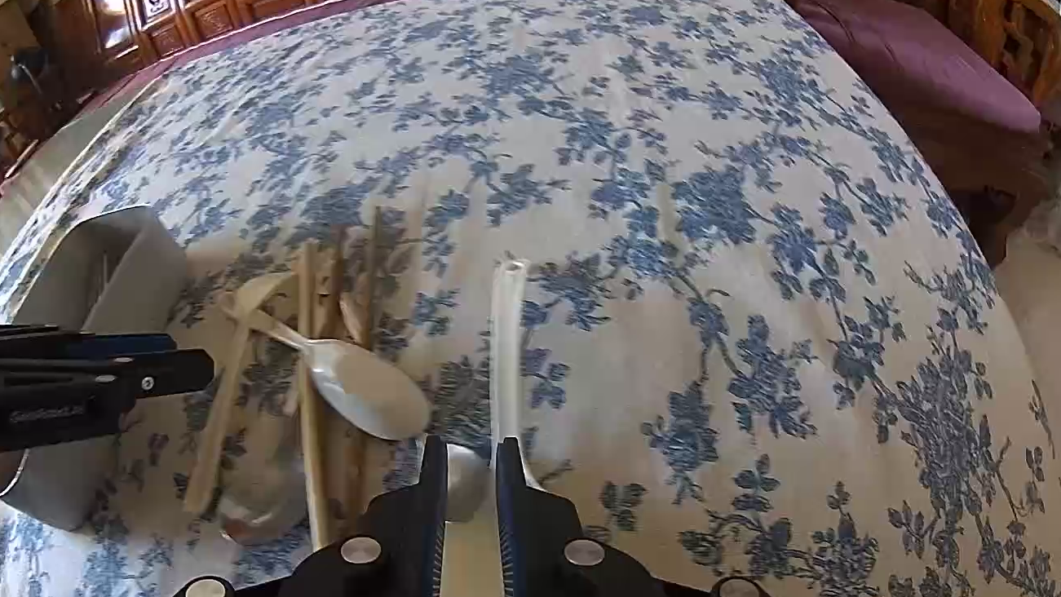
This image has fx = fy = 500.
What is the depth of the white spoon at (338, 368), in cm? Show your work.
True size ≈ 2.6 cm
Edge pixels: (322, 395), (354, 345)
Size in the image = √((354 - 322)² + (395 - 345)²) = 59 px
Depth = focal length × true size / size in the image = 500 × 2.6 / 59 = 22.0 cm
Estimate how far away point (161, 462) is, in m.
0.220
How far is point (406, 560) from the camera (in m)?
0.079
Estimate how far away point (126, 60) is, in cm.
130.7
